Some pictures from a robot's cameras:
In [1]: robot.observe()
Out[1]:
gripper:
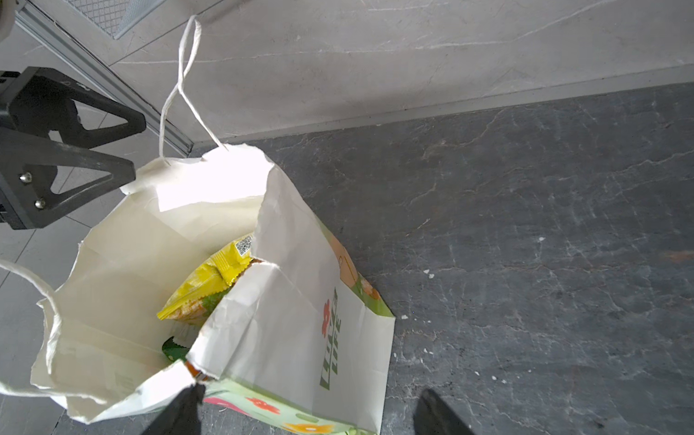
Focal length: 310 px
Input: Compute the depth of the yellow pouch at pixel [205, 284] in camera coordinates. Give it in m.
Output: 0.232
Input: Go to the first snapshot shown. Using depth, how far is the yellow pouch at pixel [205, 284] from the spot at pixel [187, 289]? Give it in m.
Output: 0.014
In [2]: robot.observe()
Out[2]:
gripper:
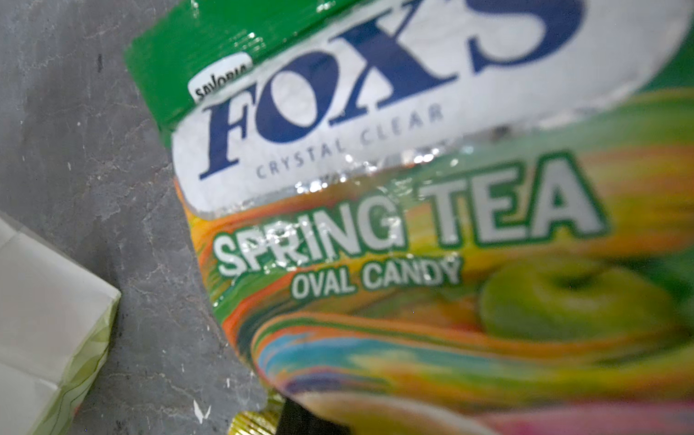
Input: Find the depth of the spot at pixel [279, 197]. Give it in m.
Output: 0.064
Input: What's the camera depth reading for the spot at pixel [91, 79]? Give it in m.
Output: 0.159
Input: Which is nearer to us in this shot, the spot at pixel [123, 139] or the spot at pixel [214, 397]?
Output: spot at pixel [214, 397]
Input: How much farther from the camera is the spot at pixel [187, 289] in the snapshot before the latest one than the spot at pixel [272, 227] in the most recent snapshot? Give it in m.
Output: 0.162
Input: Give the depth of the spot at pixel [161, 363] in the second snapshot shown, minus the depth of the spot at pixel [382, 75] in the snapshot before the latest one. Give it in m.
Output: -0.315
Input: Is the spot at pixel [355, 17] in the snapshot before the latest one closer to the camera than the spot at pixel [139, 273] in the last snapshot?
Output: No
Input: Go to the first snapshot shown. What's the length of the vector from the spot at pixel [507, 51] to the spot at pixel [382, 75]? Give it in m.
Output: 0.151
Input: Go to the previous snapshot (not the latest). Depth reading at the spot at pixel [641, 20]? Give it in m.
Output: 0.335
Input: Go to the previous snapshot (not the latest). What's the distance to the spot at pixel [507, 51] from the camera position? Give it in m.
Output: 0.389
